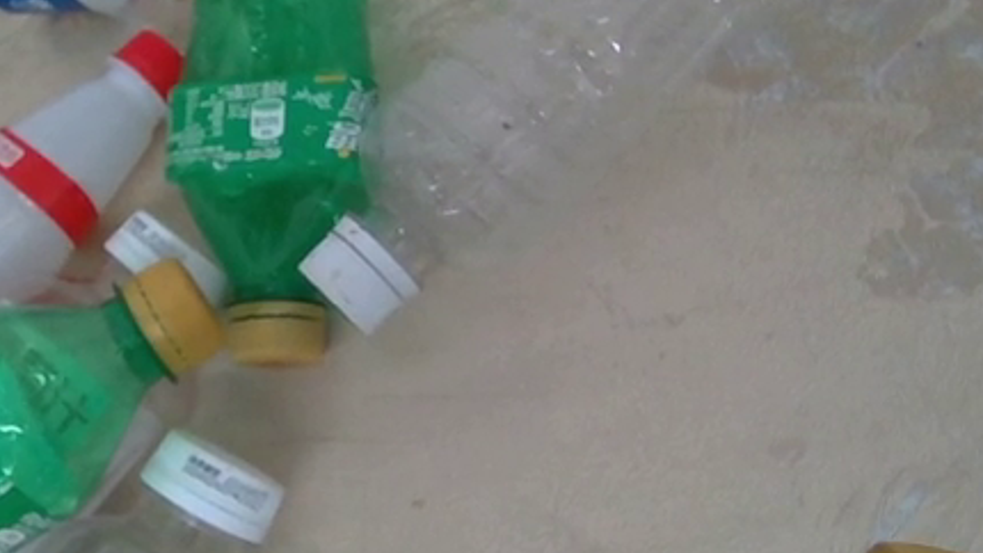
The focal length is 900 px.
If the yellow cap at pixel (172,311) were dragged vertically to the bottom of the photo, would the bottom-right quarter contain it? No
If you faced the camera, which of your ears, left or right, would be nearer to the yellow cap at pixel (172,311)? Right
